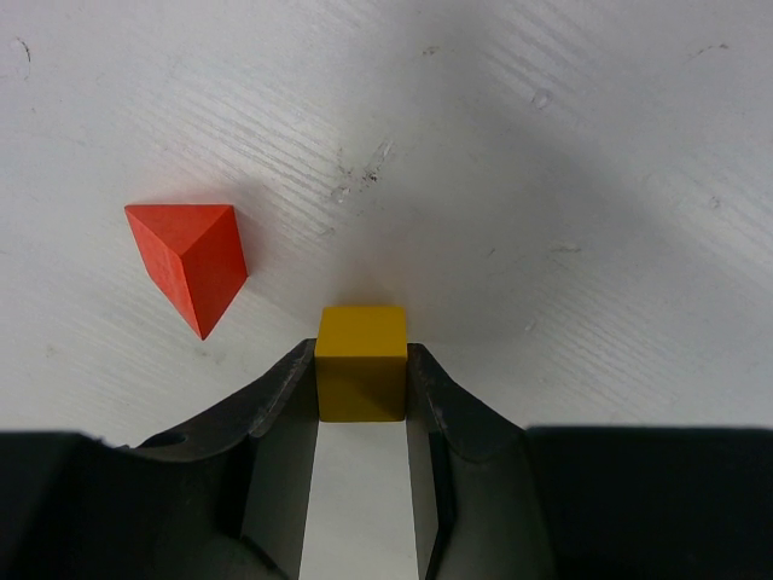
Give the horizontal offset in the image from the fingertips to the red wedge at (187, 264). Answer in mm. It's 41mm to the left.
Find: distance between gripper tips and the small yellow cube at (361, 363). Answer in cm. I'd put it at 2.2cm.
